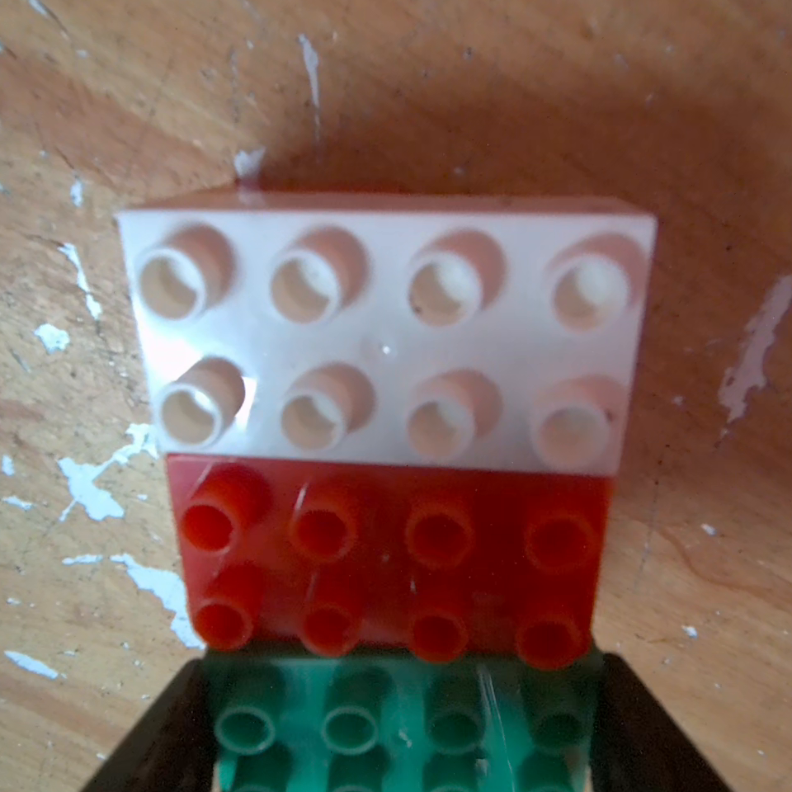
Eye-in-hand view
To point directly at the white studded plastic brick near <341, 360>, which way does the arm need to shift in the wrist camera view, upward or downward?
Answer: up
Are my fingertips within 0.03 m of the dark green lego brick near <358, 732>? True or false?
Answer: True
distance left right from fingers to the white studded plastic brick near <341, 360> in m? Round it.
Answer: left by 0.01
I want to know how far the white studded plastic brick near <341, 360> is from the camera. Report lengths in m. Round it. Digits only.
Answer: 0.07
